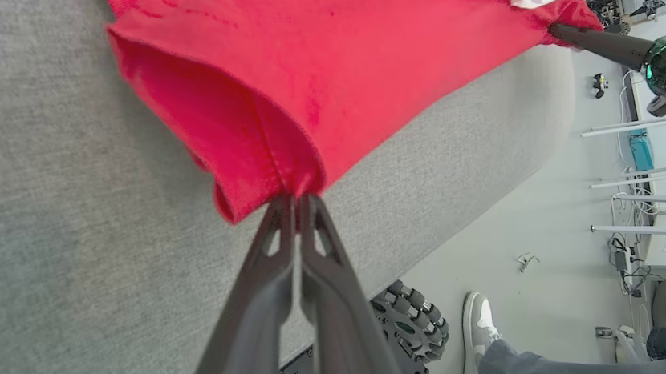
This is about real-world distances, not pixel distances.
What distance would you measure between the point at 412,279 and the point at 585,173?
1600 mm

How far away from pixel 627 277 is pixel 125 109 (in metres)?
2.948

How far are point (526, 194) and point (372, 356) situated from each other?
1.516 metres

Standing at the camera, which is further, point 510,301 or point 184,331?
point 510,301

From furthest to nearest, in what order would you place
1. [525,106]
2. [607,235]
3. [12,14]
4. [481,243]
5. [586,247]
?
[607,235], [586,247], [481,243], [525,106], [12,14]

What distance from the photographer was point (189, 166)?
0.130 metres

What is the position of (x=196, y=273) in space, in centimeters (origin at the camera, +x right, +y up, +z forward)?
(-4.9, -3.1, 13.5)

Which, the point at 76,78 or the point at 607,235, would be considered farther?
the point at 607,235

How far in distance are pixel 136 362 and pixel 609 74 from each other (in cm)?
344.3

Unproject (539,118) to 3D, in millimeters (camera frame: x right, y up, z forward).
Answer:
(224, 75, 452)

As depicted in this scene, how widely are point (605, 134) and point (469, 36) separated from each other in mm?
2693

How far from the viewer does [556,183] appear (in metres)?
1.699

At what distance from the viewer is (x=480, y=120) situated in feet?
1.038

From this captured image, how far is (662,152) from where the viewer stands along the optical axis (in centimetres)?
274.6

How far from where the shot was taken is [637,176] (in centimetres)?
274.6

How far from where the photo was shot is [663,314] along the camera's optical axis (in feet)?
7.905

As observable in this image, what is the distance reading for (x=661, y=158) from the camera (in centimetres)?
275.7

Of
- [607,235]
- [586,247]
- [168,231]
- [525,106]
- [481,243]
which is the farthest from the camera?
[607,235]

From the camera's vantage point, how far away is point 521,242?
53.72 inches

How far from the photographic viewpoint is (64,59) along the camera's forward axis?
0.100 m

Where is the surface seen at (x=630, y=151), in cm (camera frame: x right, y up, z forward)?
(198.9, 23.8, 281.1)

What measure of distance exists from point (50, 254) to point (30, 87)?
0.046 meters

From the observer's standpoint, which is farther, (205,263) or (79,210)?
(205,263)
